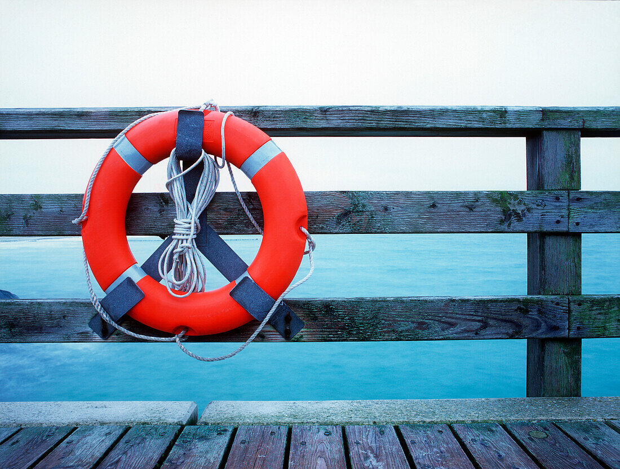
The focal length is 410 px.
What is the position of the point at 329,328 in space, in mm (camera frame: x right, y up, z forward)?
(57, -277, 1192)

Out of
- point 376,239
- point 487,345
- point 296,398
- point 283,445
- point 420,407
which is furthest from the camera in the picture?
point 376,239

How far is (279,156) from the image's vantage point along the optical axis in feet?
3.70

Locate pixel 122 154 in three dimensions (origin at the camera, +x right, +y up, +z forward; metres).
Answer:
(-0.52, 0.22, 1.12)

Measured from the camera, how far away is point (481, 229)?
122 cm

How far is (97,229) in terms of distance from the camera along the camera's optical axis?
1113 mm

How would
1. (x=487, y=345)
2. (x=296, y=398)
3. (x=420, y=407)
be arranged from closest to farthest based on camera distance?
(x=420, y=407) < (x=296, y=398) < (x=487, y=345)

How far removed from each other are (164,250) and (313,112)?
0.58 meters

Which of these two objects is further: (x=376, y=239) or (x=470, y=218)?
(x=376, y=239)

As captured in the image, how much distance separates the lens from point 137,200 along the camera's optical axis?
120 centimetres

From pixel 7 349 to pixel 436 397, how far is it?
14.6ft

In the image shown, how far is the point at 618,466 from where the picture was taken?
2.68ft

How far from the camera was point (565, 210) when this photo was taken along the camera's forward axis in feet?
3.95

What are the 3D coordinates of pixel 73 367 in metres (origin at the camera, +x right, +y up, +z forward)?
(-2.32, -1.30, 4.00)

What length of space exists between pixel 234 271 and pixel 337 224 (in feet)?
1.07

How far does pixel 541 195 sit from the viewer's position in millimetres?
1208

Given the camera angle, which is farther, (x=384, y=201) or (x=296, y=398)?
(x=296, y=398)

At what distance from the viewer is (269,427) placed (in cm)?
97

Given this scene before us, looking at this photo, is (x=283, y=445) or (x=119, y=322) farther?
(x=119, y=322)

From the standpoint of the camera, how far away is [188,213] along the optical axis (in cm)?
115

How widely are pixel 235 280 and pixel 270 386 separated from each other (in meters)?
3.23

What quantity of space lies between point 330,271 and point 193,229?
293 inches

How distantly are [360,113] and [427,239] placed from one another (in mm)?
16988
